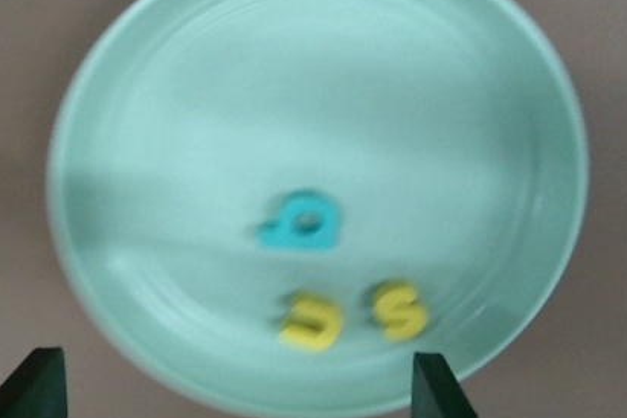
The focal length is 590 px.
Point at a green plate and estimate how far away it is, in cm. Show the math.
Pixel: (463, 57)
Edges: (74, 289), (560, 63)
Apparent size = √((560 − 74)² + (289 − 63)²) = 536 px
Actual size ≈ 19.9 cm
Distance from the camera = focal length × actual size ÷ apparent size = 590 × 19.9 ÷ 536 = 21.9 cm
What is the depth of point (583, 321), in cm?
27.2
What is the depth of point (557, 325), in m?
0.27
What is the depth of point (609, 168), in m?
0.25
